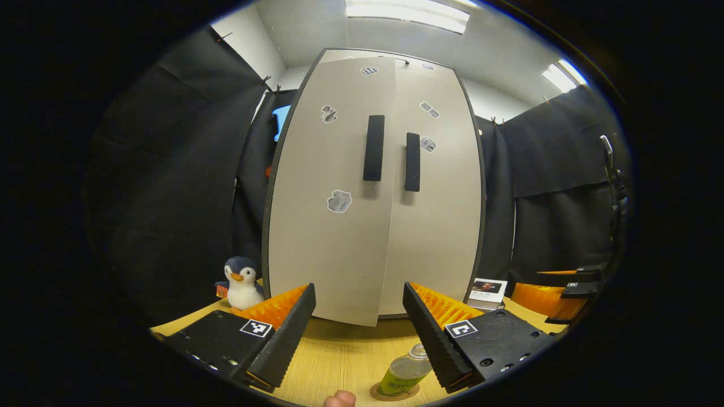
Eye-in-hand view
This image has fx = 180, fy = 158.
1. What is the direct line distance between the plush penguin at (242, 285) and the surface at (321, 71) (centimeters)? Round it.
78 centimeters
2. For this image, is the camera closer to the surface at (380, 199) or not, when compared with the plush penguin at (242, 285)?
yes
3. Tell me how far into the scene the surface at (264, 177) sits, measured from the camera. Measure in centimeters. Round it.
101 centimeters
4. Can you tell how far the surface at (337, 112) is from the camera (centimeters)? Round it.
36 centimeters
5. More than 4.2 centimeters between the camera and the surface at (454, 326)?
yes
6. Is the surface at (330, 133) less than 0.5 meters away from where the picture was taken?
yes
